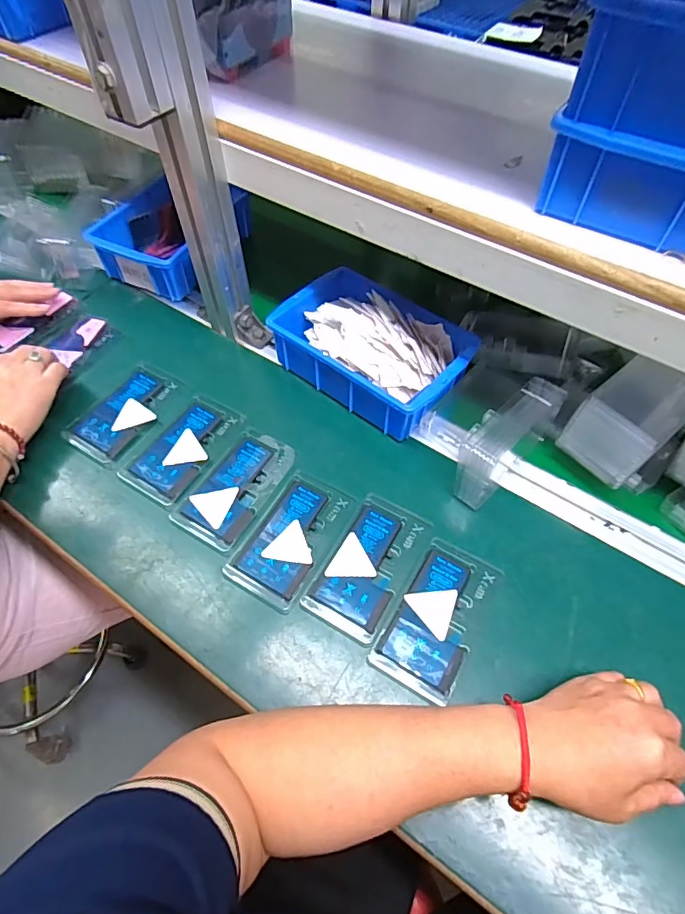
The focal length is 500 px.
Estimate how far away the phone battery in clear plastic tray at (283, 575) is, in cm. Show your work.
Edge pixels: (332, 489), (254, 595)
Real span ≈ 12.4 cm
Apparent span = √((332 - 254)² + (595 - 489)²) = 132 px
Distance from the camera = focal length · real span / apparent span = 500 · 12.4 / 132 = 47.0 cm
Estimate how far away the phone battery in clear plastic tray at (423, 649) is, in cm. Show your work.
Edge pixels: (473, 558), (406, 687)
Real span ≈ 12.6 cm
Apparent span = √((473 - 406)² + (687 - 558)²) = 145 px
Distance from the camera = focal length · real span / apparent span = 500 · 12.6 / 145 = 43.4 cm
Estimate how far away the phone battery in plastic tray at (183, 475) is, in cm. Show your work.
Edge pixels: (225, 408), (141, 492)
Real span ≈ 12.5 cm
Apparent span = √((225 - 141)² + (492 - 408)²) = 119 px
Distance from the camera = focal length · real span / apparent span = 500 · 12.5 / 119 = 52.5 cm
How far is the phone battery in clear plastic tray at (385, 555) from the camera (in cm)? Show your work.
Edge pixels: (403, 510), (333, 627)
Real span ≈ 12.4 cm
Apparent span = √((403 - 333)² + (627 - 510)²) = 136 px
Distance from the camera = focal length · real span / apparent span = 500 · 12.4 / 136 = 45.6 cm
